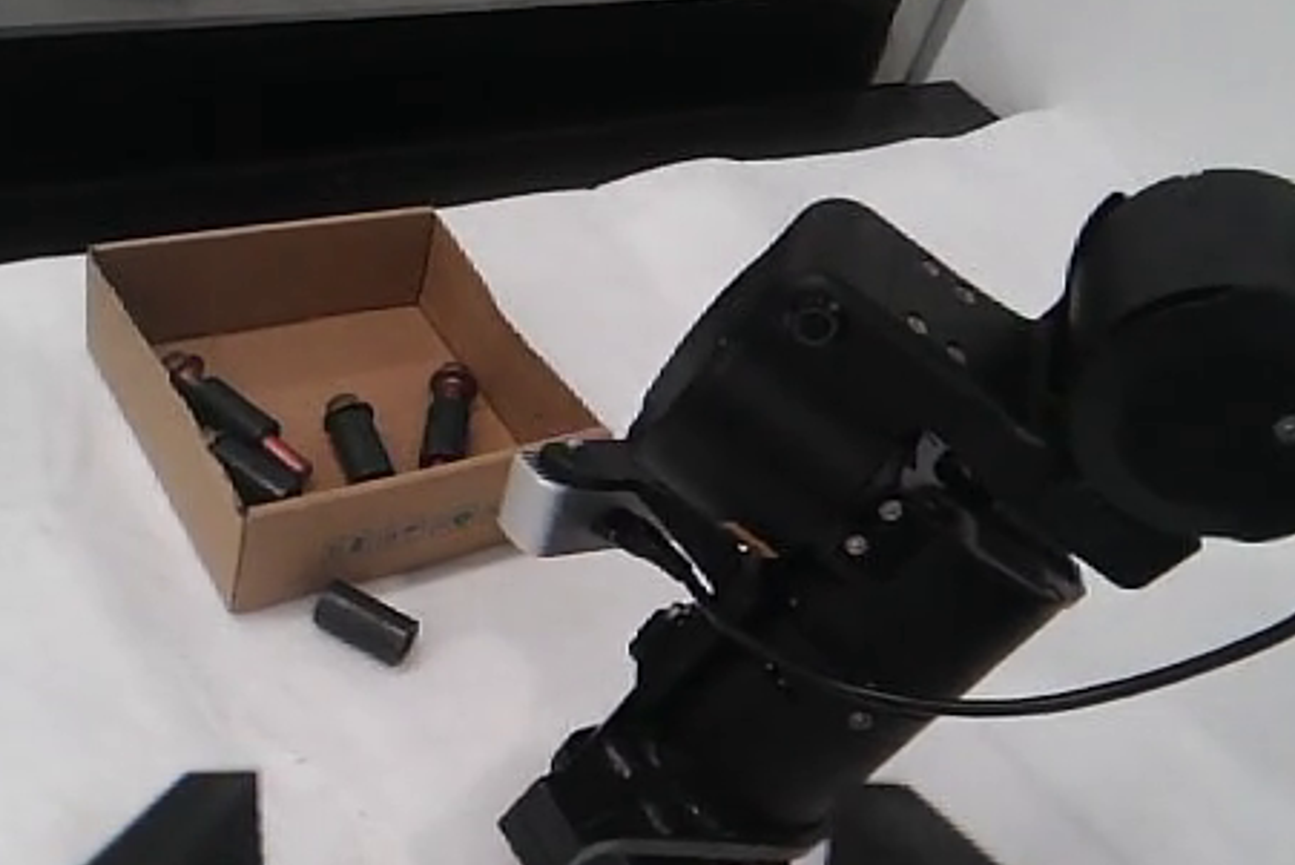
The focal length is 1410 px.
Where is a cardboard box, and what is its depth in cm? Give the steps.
Location: (297, 311)
Opposite edges: (139, 437), (521, 341)
Size in the image = √((521 − 139)² + (437 − 341)²) = 394 px
Actual size ≈ 15.5 cm
Distance = focal length × actual size / size in the image = 1410 × 15.5 / 394 = 55.5 cm
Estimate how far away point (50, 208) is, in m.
0.621
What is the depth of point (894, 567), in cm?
30.9
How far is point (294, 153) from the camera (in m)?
0.701
